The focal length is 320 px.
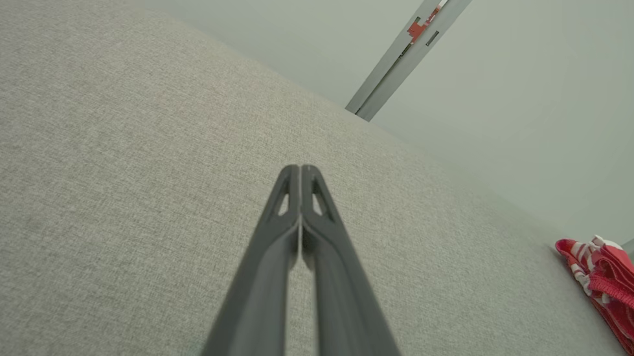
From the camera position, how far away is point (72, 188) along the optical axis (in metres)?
0.170

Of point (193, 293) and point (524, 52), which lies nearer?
point (193, 293)

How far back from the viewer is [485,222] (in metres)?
0.431

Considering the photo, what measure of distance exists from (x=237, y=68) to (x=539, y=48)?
0.672m

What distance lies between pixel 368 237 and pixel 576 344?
273mm

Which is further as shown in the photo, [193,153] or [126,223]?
[193,153]

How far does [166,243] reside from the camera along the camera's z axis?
0.596 ft

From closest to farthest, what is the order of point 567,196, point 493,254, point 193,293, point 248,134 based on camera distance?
1. point 193,293
2. point 248,134
3. point 493,254
4. point 567,196

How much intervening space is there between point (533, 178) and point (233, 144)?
0.922 meters

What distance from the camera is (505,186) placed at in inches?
36.64

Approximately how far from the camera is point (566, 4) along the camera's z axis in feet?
2.071

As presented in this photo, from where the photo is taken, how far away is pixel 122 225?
17.3 cm

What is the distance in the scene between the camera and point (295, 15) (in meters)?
0.654

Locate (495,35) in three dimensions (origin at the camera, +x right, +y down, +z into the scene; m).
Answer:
(0.376, -0.302, 0.676)

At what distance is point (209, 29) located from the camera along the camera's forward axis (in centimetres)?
67.4

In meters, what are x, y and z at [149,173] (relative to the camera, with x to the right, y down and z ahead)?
(-0.112, -0.003, 0.202)

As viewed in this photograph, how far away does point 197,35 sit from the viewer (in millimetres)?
388

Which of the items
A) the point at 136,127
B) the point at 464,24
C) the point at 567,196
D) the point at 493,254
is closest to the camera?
the point at 136,127

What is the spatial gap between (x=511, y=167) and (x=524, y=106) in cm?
18.4

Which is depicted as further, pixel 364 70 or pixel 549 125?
pixel 549 125

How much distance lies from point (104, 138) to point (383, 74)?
2.139 feet

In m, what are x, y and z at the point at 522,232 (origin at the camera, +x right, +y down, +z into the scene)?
(0.305, 0.079, 0.496)

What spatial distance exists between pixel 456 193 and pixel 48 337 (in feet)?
1.485
